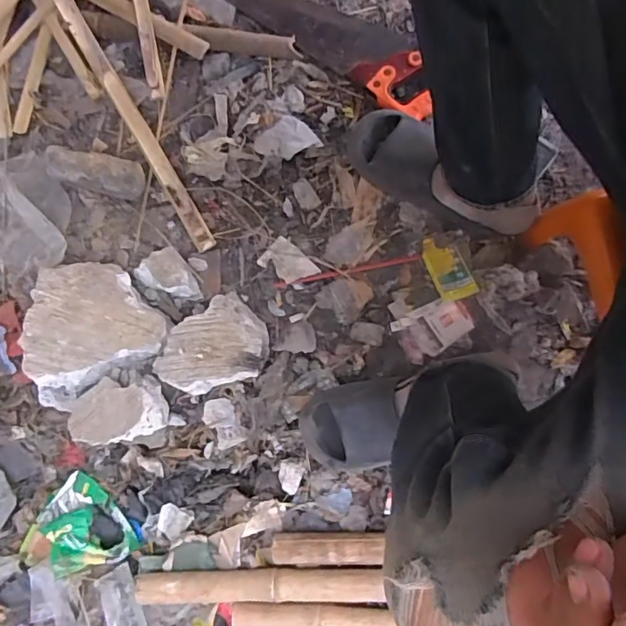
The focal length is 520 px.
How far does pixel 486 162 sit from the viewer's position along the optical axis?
2.126 feet

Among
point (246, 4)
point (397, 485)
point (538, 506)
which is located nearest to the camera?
point (538, 506)

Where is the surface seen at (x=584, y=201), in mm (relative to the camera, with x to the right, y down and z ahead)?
(327, -135, 624)

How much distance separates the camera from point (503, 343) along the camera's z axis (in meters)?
0.767

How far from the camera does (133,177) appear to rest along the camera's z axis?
0.817 metres

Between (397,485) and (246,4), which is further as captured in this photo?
(246,4)

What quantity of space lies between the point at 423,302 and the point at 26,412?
2.181ft

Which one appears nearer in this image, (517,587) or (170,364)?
(517,587)

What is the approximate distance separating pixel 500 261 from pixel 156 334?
52.8cm

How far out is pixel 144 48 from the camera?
840 mm

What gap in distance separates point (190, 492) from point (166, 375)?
182 millimetres

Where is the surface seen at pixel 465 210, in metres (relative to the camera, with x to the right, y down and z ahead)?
(0.217, -0.146, 0.736)

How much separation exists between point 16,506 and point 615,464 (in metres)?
0.862

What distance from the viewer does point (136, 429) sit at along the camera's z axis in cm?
74.5

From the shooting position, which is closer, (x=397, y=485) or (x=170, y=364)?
(x=397, y=485)

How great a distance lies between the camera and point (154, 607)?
0.747m

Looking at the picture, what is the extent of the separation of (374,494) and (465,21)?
605mm

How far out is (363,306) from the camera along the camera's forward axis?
78.0 cm

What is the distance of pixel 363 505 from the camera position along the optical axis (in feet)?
2.479

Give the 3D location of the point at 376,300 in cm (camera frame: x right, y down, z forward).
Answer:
(9.6, -2.0, 78.2)

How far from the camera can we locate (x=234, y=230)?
0.829 meters

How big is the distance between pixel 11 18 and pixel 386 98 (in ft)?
2.107

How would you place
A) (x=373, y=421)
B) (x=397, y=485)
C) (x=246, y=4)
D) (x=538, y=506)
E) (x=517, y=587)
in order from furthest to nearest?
(x=246, y=4) > (x=373, y=421) > (x=397, y=485) > (x=538, y=506) > (x=517, y=587)
